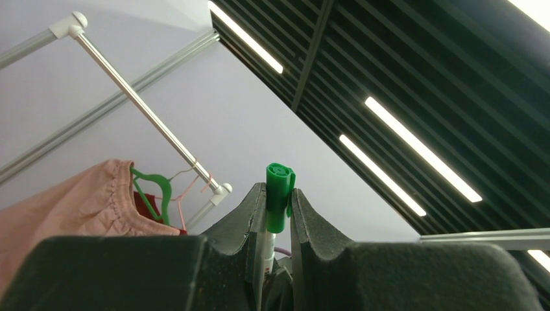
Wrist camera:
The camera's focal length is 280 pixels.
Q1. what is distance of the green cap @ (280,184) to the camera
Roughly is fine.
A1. 0.13 m

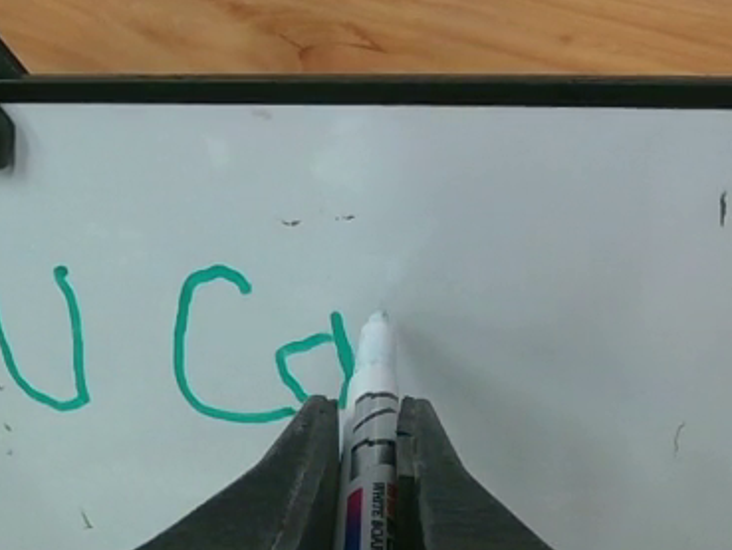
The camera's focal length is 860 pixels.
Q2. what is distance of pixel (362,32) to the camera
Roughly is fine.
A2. 0.48 m

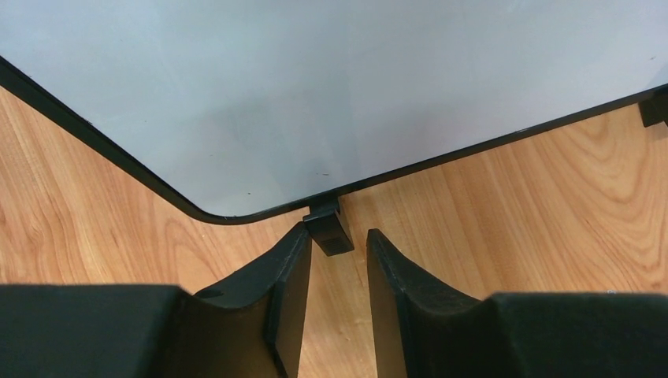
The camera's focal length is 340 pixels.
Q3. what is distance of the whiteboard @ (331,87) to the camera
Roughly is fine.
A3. 0.09 m

